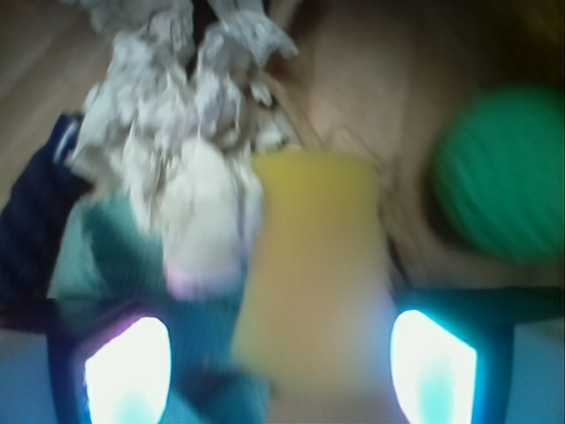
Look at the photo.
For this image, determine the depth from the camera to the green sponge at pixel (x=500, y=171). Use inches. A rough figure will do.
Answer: 2 inches
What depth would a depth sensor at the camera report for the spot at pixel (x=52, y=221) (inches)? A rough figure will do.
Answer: 3 inches
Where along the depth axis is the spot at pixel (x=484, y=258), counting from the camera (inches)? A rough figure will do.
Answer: 3 inches
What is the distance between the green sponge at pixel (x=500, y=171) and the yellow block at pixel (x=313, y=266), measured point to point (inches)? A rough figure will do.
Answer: 2 inches
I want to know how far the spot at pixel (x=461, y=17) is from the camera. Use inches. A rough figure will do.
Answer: 3 inches
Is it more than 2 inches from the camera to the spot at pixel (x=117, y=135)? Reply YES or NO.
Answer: YES
